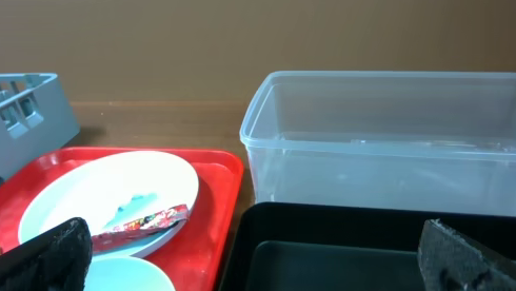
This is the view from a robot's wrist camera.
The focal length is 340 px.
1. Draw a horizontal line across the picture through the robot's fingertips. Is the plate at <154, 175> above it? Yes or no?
Yes.
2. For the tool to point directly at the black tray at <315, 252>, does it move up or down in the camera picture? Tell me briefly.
Down in the wrist-cam view.
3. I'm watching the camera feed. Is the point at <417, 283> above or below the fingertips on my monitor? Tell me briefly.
In the picture, the point at <417, 283> is below the fingertips.
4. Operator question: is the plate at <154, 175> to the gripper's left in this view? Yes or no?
Yes
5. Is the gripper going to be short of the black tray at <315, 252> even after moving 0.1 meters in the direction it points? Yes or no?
Yes
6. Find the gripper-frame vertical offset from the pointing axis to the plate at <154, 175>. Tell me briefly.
Move the gripper 0.180 meters down.
